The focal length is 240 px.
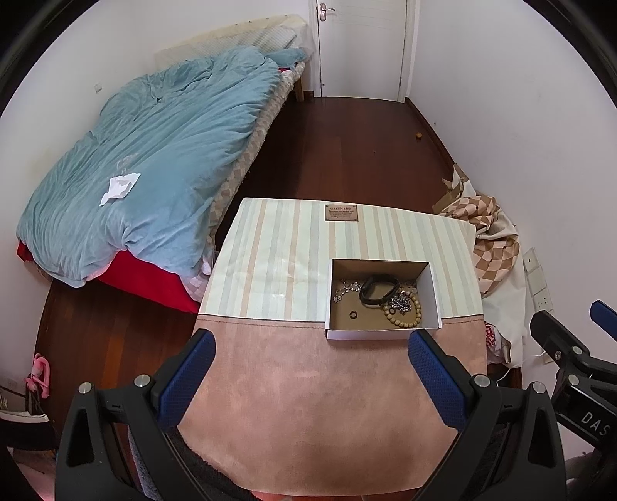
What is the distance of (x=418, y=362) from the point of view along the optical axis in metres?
0.096

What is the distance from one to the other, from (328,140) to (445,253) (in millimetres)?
1330

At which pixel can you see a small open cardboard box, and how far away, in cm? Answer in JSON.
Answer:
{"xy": [432, 297], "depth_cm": 35.3}

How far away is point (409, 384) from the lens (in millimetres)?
336

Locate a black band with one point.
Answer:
(380, 290)

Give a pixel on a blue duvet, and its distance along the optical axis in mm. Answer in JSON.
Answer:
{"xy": [154, 154], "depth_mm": 462}

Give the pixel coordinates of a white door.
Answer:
[363, 46]

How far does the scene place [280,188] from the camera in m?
1.238

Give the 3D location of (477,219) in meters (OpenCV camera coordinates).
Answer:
(0.649, -0.162, 0.741)

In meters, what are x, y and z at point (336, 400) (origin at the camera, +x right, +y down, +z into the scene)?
(0.042, 0.224, 0.333)

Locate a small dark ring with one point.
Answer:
(352,315)

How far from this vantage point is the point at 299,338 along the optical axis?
0.392m

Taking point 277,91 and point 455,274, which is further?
point 277,91

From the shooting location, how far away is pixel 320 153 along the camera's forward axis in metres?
1.405

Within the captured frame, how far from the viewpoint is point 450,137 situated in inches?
47.61

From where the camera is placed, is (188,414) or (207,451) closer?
(207,451)

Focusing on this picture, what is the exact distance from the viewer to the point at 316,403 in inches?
13.07

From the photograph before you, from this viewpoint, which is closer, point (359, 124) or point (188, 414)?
point (188, 414)

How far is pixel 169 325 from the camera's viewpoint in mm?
857

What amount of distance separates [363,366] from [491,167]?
1132mm

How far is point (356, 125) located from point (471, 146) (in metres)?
0.931

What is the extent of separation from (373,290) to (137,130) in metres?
1.168

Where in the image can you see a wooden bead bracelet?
(405, 314)
